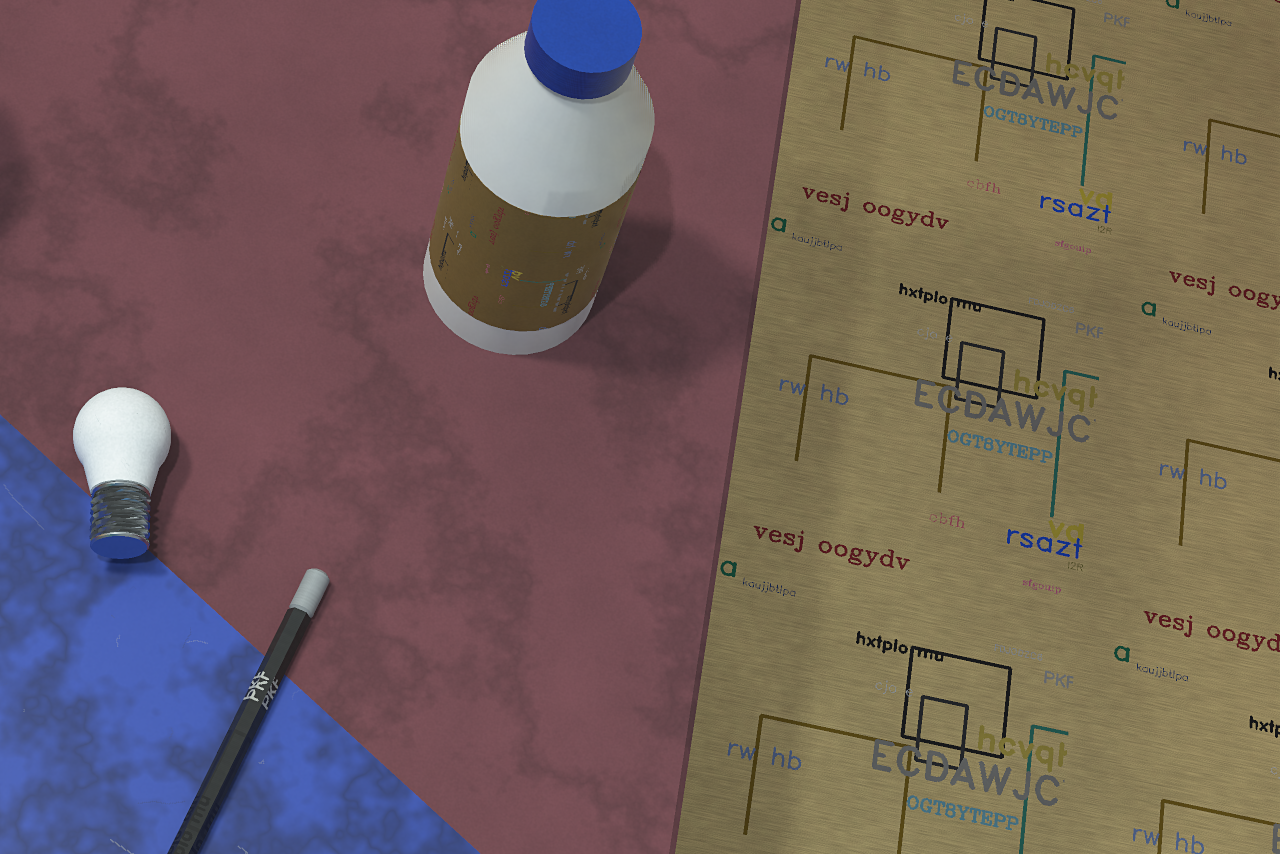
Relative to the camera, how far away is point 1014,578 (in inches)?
71.06

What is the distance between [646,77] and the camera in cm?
100.2

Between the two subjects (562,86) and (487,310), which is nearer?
(562,86)

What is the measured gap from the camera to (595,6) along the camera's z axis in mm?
842

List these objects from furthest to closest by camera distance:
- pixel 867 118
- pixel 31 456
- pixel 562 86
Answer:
pixel 867 118
pixel 31 456
pixel 562 86

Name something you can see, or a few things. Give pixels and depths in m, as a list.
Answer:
- bulb (121, 466): 0.881 m

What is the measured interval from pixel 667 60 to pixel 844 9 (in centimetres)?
97.7

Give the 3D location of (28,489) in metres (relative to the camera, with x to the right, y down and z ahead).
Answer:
(-0.175, 0.018, 0.898)

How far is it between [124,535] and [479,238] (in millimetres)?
131

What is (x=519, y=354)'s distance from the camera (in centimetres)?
94.8

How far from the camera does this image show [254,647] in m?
0.889

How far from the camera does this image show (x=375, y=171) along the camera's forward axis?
3.174ft

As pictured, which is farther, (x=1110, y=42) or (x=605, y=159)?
(x=1110, y=42)

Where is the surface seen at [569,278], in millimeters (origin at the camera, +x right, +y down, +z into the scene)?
(-20, -43, 911)

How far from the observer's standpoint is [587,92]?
0.841 metres

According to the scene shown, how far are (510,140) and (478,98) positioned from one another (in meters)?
0.017

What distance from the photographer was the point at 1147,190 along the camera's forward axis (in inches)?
76.62

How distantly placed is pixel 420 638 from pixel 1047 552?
96.4 cm
